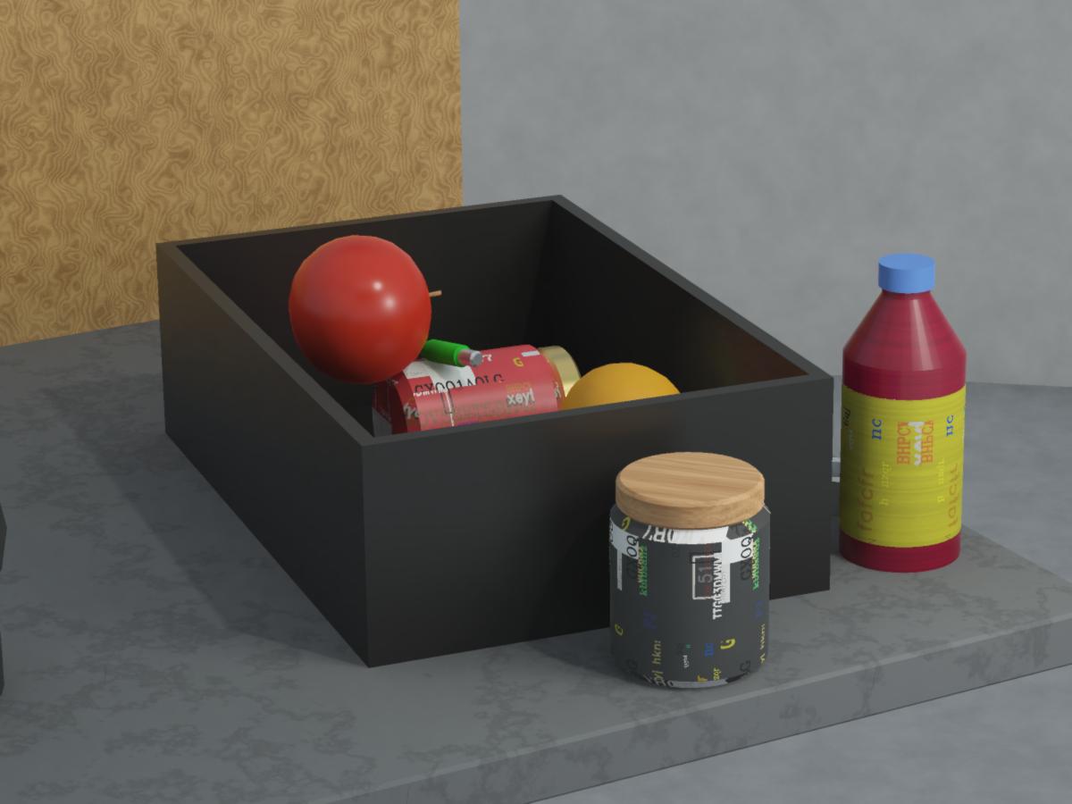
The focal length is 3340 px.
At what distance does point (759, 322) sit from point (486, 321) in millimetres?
2345

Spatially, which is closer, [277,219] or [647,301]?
[647,301]

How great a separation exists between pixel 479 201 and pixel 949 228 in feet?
2.03

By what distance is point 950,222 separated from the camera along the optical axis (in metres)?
4.30

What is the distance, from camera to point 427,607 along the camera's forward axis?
1.69m

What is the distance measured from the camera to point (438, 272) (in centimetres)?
204.9

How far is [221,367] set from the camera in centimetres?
188.0

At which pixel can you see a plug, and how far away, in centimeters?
(451, 354), 187.6 centimeters

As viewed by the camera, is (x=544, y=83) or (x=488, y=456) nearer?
(x=488, y=456)

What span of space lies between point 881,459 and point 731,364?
108 mm

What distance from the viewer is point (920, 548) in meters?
1.80

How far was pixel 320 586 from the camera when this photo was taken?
1.75 meters

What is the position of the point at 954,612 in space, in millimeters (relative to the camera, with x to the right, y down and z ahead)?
(220, 110, 1750)

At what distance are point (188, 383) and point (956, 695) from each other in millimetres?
1645

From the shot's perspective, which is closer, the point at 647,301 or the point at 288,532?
the point at 288,532

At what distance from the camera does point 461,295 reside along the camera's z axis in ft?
6.76

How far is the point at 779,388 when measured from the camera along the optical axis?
1.73m

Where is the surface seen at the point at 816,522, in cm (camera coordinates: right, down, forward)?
(14.8, 6.4, 176.4)
